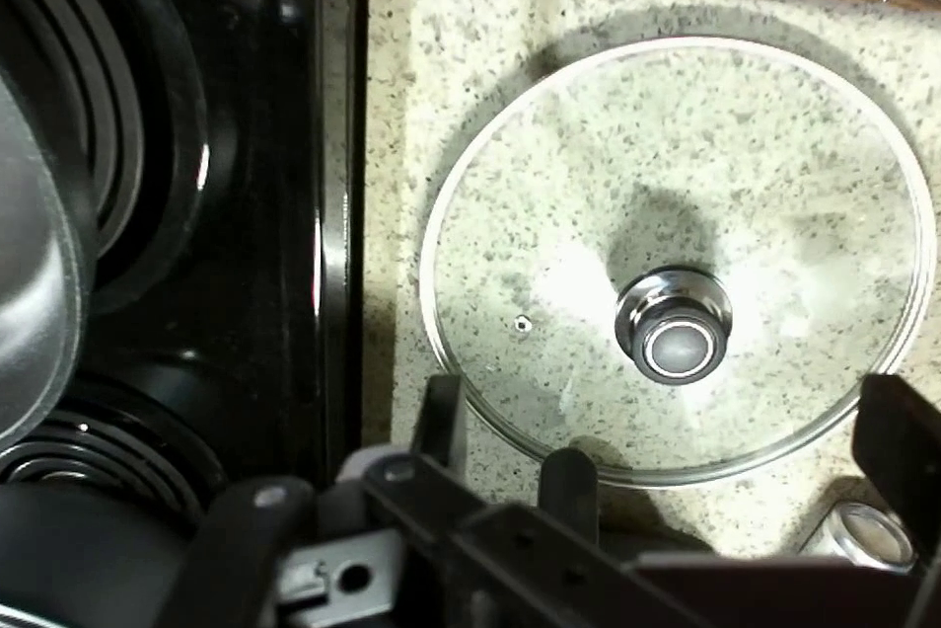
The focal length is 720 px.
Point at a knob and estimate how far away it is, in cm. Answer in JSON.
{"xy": [672, 322], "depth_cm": 33.8}
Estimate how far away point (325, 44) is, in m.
0.292
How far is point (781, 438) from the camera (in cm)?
44.1
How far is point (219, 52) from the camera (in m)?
0.291
